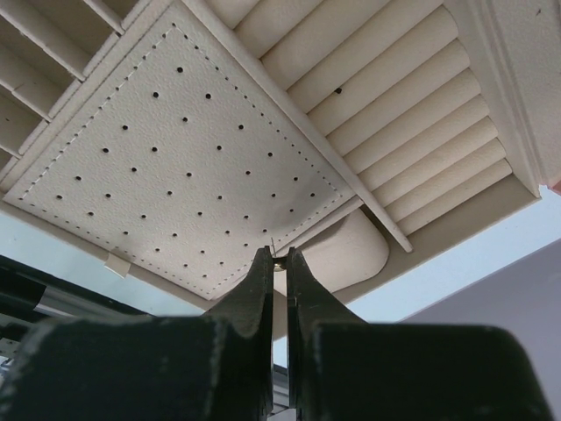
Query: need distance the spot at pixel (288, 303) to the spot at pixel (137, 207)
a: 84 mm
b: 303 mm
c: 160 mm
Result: a
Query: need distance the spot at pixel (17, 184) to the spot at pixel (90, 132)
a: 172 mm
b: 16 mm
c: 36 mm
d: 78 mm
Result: c
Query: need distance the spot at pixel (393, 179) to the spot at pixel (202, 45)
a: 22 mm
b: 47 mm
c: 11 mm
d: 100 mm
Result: d
